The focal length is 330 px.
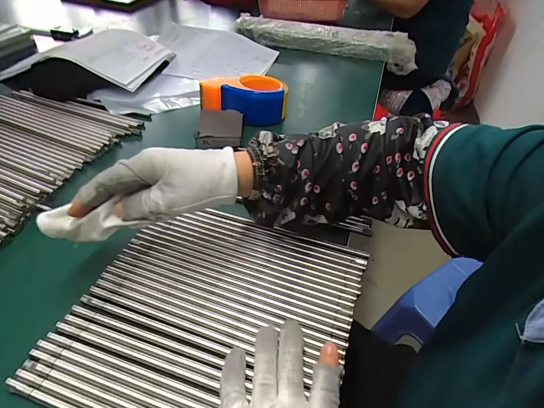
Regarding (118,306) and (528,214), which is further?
(118,306)

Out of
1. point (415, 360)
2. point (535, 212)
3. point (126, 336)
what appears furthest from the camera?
point (415, 360)

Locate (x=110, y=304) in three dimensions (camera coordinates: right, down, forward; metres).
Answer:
(-0.152, 0.095, 0.313)

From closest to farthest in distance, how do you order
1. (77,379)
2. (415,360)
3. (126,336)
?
1. (77,379)
2. (126,336)
3. (415,360)

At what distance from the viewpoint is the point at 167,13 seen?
1166mm

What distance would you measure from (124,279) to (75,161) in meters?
0.223

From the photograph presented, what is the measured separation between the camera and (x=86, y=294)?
317 millimetres

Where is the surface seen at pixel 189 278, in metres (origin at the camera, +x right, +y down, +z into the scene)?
(-0.084, 0.076, 0.337)

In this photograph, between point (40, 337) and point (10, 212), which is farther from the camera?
point (10, 212)

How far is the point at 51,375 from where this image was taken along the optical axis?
265 mm

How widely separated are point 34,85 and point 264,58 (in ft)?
1.506

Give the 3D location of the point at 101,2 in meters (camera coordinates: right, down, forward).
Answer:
(-0.485, -0.572, 0.944)

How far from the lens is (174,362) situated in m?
0.278

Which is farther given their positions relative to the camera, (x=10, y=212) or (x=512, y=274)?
(x=10, y=212)

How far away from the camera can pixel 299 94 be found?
65.3cm

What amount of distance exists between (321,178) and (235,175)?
0.262 feet

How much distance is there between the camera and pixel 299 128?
628mm

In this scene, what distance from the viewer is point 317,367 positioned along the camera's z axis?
10.49 inches

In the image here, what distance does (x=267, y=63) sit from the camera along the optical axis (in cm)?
78.6

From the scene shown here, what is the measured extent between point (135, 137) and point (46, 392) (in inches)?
14.29

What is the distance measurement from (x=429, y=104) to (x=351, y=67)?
71.7 centimetres

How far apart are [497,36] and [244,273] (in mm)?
2136

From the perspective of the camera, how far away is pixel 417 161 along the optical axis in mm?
302
